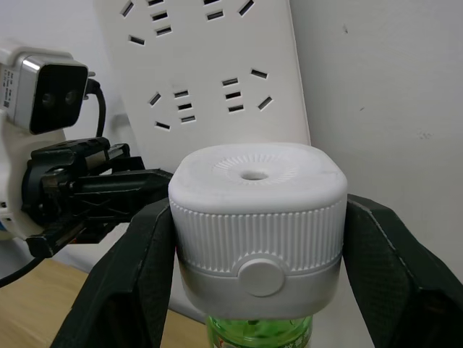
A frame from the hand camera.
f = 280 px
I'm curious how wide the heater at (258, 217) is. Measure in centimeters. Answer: ~5.0 centimeters
